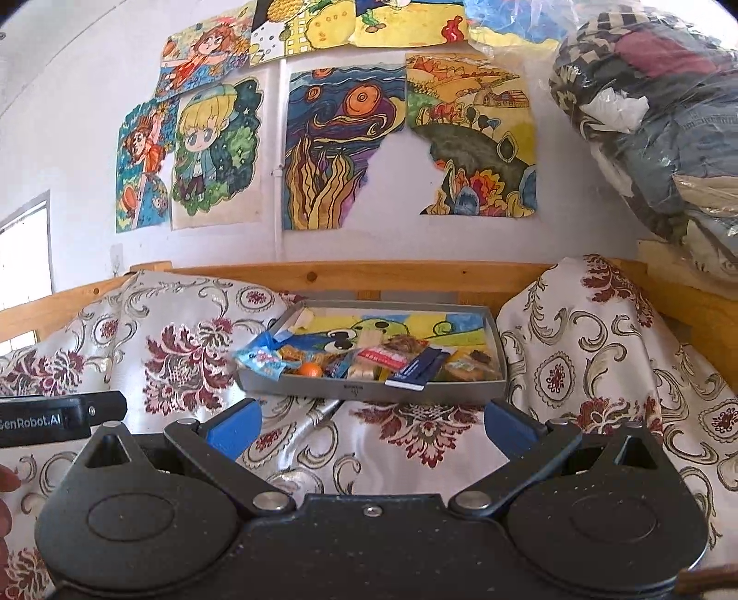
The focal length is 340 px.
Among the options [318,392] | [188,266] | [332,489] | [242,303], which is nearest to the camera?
[332,489]

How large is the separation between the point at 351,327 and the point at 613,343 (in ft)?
1.420

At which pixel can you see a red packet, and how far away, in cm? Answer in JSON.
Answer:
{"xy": [385, 358], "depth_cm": 43.6}

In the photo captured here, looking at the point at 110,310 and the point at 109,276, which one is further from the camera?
the point at 109,276

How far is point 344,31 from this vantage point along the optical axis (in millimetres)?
570

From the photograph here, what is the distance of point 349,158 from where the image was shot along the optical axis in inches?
26.03

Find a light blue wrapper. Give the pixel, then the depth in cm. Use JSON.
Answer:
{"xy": [263, 360], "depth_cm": 45.1}

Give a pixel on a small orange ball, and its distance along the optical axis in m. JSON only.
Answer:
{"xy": [310, 369], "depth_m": 0.445}

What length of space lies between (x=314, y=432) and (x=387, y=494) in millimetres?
111

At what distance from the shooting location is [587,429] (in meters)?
0.282

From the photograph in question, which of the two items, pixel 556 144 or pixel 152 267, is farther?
pixel 152 267

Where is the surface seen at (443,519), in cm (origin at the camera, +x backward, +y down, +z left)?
(-5.1, 3.5, -1.2)

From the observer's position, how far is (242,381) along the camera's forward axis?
457 millimetres

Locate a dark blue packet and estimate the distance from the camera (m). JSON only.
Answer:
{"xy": [420, 365], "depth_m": 0.445}

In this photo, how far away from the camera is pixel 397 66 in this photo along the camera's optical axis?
594mm

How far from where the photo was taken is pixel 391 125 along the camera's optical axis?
2.071 ft

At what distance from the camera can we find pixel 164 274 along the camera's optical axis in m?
0.569

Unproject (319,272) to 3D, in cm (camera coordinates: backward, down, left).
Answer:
(-65.9, -8.8, 10.2)

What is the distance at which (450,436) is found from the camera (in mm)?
349

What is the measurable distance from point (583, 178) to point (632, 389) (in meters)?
0.522

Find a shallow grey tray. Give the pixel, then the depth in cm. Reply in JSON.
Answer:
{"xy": [369, 390], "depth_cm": 41.3}

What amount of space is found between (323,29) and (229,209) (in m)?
0.483
